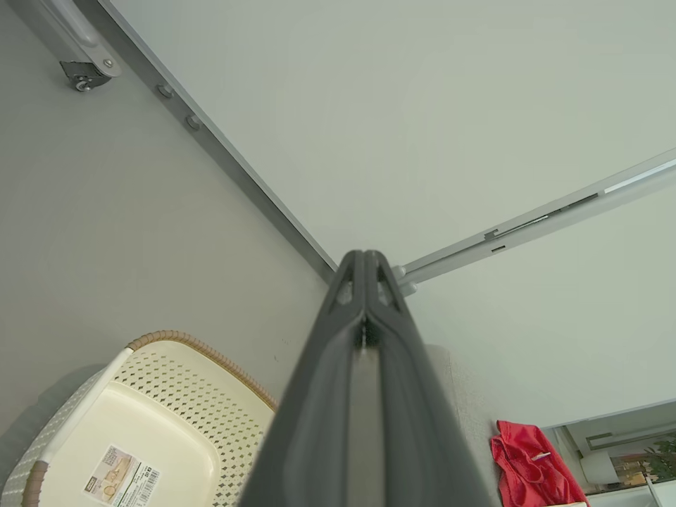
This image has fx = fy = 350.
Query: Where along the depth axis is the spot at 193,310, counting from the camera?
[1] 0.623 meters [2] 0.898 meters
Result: 1
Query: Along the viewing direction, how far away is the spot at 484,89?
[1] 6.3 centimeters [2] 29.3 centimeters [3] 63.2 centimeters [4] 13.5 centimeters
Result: 3
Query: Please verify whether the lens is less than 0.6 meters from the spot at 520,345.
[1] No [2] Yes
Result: 1
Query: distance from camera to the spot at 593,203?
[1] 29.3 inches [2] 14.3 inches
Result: 1
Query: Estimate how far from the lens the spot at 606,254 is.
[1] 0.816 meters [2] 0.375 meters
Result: 1
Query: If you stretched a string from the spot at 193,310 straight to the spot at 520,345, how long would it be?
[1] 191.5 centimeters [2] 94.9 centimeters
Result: 2
